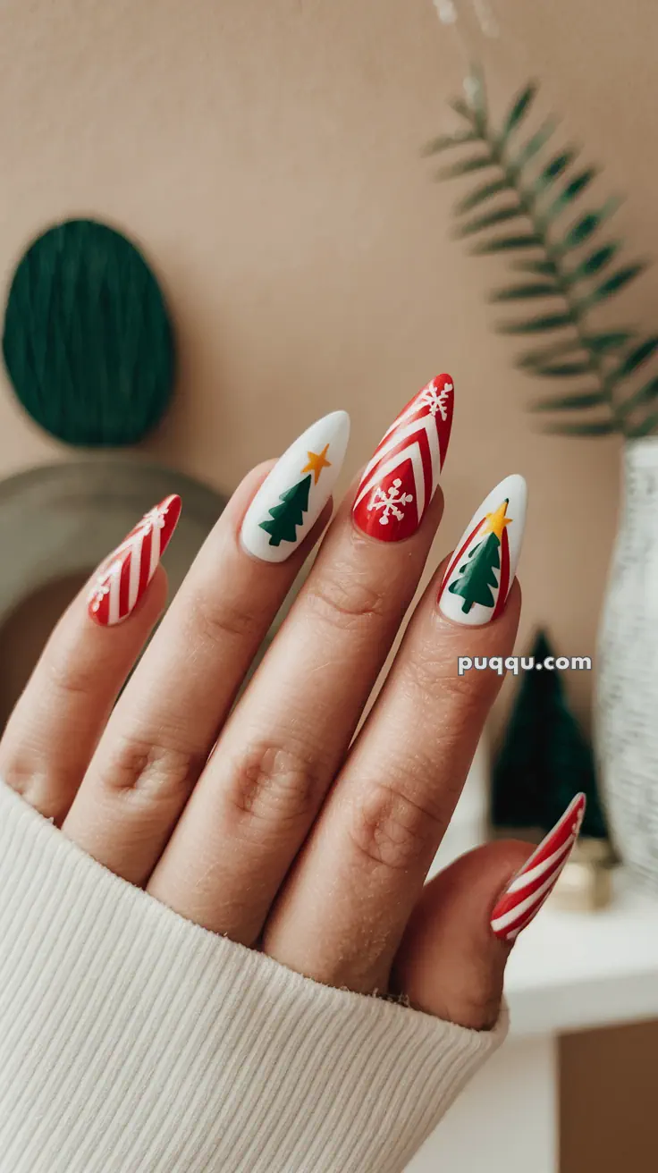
Operator: Tell me how far into the scene the small green christmas tree figurine at [544, 755] sits, measured from the camera. Roughly is fine. Say it as you would aloud.
Robot: sixty-three centimetres
Operator: What's the depth to the green fern frond? Roughly is fine. Say it as you would aloud.
Robot: fifty-seven centimetres
Operator: what depth is the point at [168, 659] at
Roughly is fine. Say it as you would aloud.
Robot: thirty-three centimetres
Operator: If you measured from the camera, would the point at [92, 302] or the point at [257, 867] be closer?
Robot: the point at [257, 867]
Operator: How far into the scene is the point at [99, 400], counting from the camera? Roughly is fine. Say it as you would aloud.
Robot: fifty-six centimetres
Operator: Please estimate how far the green fern frond at [549, 262] lies from the small green christmas tree figurine at [544, 755]. Roughly is fine. Say it as you would aloud.
Robot: twenty-nine centimetres
